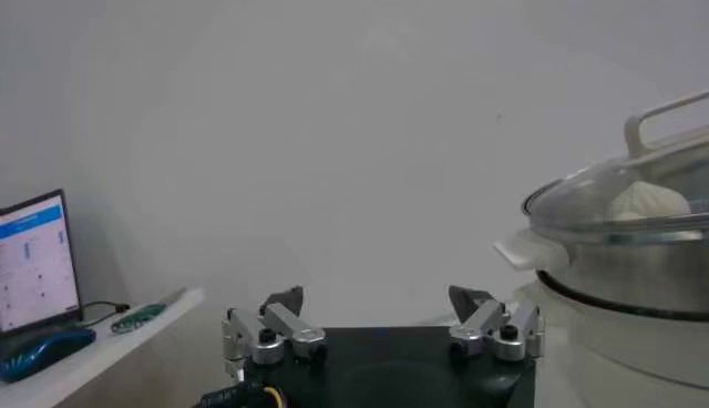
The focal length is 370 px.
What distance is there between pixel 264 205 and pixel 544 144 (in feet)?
1.686

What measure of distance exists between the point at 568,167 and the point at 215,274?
2.243ft

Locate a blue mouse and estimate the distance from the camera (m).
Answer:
(39,352), 0.445 m

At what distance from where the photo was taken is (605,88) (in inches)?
23.64

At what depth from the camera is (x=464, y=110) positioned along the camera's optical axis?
63.3cm

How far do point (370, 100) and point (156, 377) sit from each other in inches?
28.63

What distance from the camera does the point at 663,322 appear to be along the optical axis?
25.3 cm

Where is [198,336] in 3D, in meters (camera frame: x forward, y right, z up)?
(0.753, -0.323, -0.261)

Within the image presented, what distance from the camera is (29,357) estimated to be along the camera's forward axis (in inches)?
17.22

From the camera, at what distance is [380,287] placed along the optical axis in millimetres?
693

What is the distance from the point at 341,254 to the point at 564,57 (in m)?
0.512

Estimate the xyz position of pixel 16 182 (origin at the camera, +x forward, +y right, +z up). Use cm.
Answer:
(74.7, -69.8, 5.7)

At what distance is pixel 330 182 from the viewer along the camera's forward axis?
67.6cm

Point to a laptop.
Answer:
[39, 261]

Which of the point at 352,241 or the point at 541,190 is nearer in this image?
the point at 541,190

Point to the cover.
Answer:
(604, 204)

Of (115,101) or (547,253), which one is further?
(115,101)

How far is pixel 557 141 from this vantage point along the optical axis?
620 mm

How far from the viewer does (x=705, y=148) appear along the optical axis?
411 millimetres

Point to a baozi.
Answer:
[648, 199]

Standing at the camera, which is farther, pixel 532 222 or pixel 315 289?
pixel 315 289
